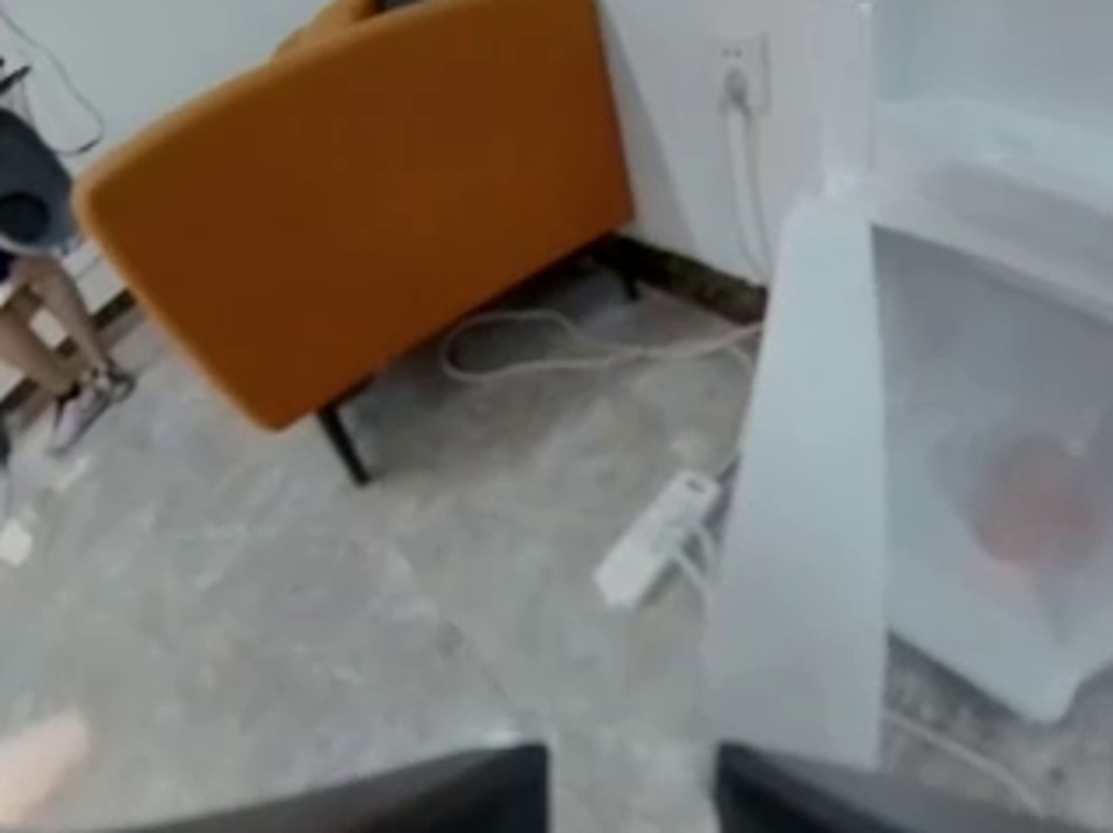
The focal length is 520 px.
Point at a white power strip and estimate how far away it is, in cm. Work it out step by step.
Pixel: (687, 505)
Edge pixels: (605, 602), (708, 478)
Apparent size = √((708 − 605)² + (602 − 478)²) = 161 px
Actual size ≈ 18.4 cm
Depth = focal length × actual size ÷ apparent size = 520 × 18.4 ÷ 161 = 59.4 cm
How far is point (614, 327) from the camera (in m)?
0.88
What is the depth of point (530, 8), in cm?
50.8
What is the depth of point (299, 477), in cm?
78.9
